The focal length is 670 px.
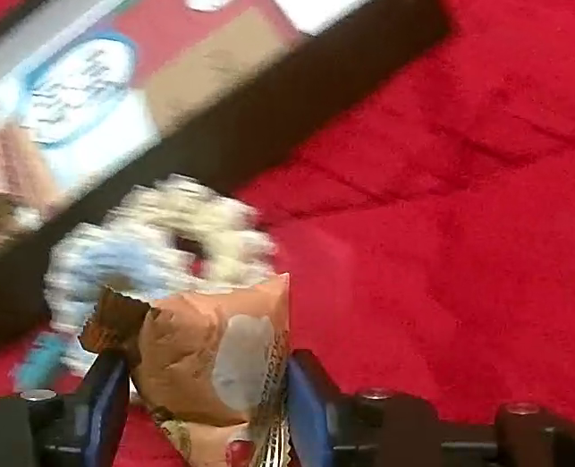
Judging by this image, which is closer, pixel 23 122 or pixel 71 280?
pixel 71 280

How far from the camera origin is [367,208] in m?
0.23

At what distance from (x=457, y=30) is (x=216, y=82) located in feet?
0.37

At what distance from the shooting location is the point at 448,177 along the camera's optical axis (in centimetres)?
22.3

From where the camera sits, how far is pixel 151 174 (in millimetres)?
245

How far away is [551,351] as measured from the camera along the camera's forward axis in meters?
0.17

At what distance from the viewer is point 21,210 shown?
31.1 centimetres

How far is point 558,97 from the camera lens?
0.695ft

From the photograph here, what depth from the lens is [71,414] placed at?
0.10 m

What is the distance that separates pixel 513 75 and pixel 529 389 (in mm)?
113

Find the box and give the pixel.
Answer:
(175, 150)

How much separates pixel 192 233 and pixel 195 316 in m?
0.11

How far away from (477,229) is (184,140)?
4.28 inches

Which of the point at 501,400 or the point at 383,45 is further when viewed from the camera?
the point at 383,45

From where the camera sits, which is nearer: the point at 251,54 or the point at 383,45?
the point at 383,45

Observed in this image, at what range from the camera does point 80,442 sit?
9.0 centimetres

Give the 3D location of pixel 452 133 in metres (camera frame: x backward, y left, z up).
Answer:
(-0.228, -0.058, 0.034)

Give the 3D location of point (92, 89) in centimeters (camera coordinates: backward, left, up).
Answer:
(-34.5, 10.5, 7.8)
